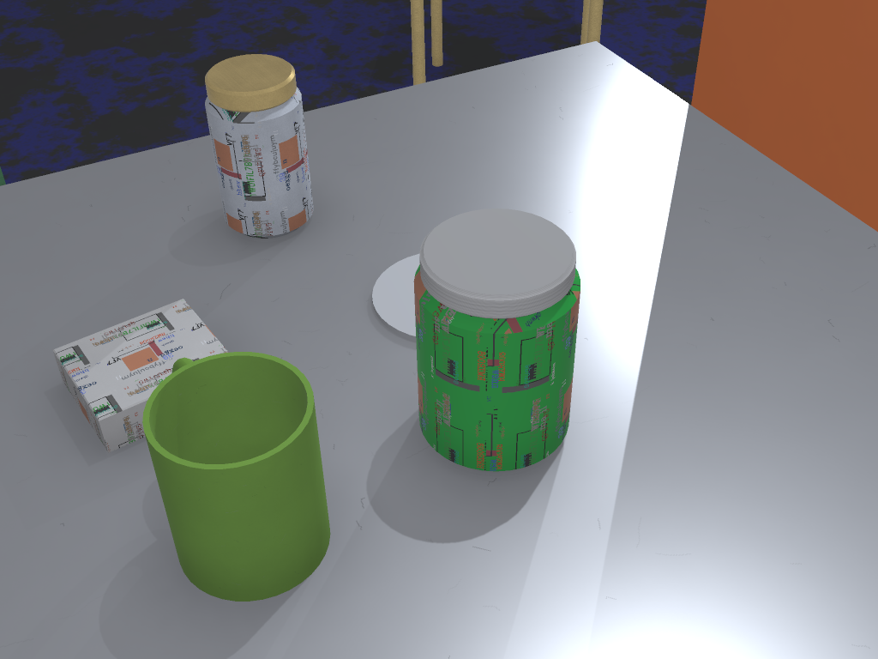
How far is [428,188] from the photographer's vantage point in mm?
822

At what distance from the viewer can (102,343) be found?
2.105ft

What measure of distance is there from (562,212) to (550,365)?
270 mm

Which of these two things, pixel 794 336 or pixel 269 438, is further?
pixel 794 336

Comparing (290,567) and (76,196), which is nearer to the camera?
(290,567)

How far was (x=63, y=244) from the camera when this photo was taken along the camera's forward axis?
0.772 meters

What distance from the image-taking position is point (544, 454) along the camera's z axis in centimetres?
58.9

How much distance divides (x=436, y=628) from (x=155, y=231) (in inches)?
15.87

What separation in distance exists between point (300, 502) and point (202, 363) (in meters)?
0.085

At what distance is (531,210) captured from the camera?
796 mm

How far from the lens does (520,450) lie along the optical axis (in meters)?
0.577

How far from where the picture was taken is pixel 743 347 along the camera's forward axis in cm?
67.1

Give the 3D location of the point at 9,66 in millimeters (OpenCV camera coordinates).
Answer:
(-1131, -692, 2795)

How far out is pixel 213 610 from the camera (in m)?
0.524

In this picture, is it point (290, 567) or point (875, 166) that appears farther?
point (875, 166)

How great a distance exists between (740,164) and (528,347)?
393mm

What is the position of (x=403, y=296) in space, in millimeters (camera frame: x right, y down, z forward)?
(-24, -22, 711)
